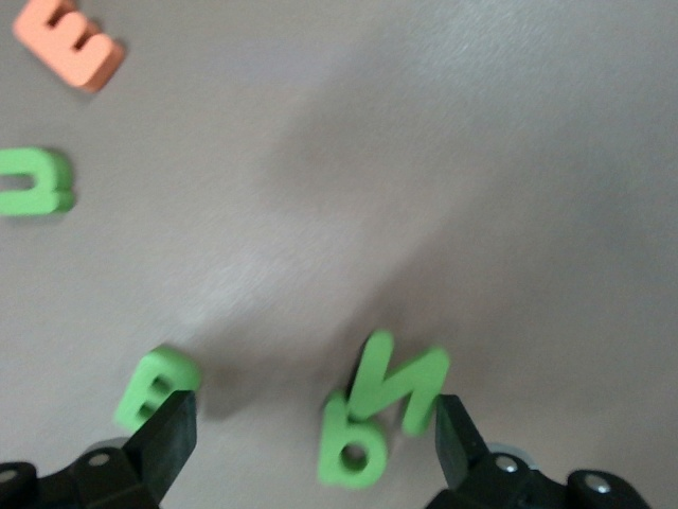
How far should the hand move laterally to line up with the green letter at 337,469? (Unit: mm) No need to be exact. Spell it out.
right nine millimetres

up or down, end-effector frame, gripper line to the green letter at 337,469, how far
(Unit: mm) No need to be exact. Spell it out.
down thirteen millimetres

